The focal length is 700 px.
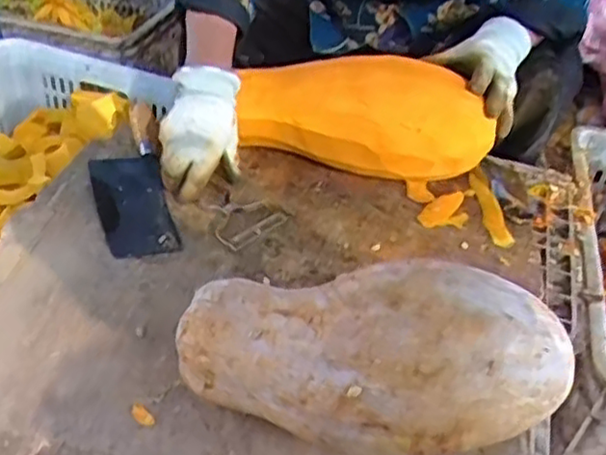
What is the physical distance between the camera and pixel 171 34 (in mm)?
1172

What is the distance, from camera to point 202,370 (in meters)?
0.533

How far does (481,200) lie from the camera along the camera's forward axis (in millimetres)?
847

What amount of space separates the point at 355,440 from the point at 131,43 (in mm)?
844

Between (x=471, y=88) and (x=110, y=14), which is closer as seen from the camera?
(x=471, y=88)

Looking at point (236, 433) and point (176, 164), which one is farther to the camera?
point (176, 164)

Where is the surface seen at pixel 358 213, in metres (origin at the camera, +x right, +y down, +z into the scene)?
(0.063, -0.016, 0.793)

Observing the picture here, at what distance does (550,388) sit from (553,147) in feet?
4.399

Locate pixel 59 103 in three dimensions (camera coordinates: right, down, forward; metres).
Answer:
(-0.387, -0.197, 1.093)

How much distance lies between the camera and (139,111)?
0.856 m

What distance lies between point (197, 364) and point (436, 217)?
39.9cm

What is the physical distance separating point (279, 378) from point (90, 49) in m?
0.783

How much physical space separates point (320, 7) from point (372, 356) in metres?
0.729

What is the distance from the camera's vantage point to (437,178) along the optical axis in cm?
82.7

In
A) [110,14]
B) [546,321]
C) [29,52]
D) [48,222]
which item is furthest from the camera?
[110,14]

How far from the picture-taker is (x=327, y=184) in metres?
0.832

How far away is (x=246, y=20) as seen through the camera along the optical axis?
2.607 feet

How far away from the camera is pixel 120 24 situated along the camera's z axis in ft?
4.402

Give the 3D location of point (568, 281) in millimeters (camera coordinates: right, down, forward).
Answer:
(303, 62, 804)

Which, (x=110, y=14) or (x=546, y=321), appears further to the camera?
(x=110, y=14)

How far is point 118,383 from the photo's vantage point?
0.590 m

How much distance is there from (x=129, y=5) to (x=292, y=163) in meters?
0.718

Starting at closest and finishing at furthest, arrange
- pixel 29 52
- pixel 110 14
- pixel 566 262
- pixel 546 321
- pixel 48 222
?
pixel 546 321, pixel 48 222, pixel 566 262, pixel 29 52, pixel 110 14
